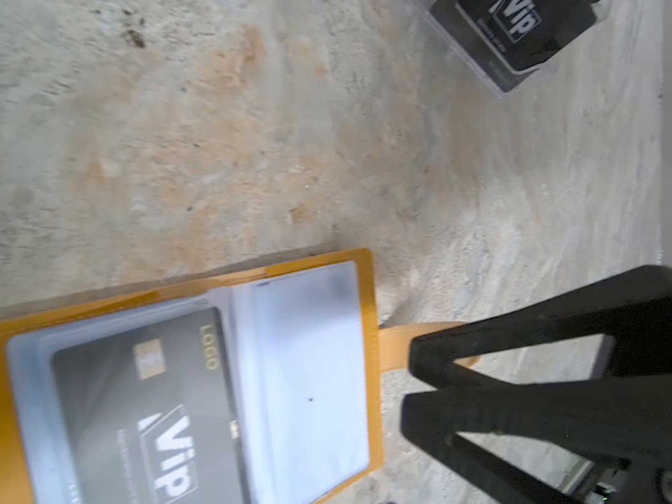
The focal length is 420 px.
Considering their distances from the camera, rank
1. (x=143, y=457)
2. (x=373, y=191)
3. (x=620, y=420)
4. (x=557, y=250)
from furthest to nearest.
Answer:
1. (x=557, y=250)
2. (x=373, y=191)
3. (x=143, y=457)
4. (x=620, y=420)

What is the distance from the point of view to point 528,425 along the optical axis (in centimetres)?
11.2

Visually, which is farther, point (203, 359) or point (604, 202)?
point (604, 202)

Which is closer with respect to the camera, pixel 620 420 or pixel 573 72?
pixel 620 420

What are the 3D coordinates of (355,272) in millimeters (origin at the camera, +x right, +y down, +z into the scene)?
(8, 10, 200)

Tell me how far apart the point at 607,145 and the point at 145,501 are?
453 millimetres

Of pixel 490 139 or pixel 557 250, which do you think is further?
pixel 557 250

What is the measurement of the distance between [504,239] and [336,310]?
15.8 centimetres

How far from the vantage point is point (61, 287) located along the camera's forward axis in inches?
4.62

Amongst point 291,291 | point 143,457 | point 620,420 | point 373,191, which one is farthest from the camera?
point 373,191

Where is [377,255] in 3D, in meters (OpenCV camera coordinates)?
(0.019, 0.003, 0.211)

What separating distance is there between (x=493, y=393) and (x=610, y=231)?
386mm

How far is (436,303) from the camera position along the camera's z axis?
247 millimetres

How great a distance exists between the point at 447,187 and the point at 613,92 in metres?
0.28

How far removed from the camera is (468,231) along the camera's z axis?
0.27m

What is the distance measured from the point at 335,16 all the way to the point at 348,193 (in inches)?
2.79

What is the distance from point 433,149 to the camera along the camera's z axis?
0.794 ft

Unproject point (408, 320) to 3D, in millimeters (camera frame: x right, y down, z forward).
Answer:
(37, 36, 229)

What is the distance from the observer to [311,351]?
182 mm

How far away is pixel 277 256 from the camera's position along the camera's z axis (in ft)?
0.56

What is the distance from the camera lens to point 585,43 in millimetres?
377

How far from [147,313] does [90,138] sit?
2.11 inches

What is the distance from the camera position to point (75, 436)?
118 mm
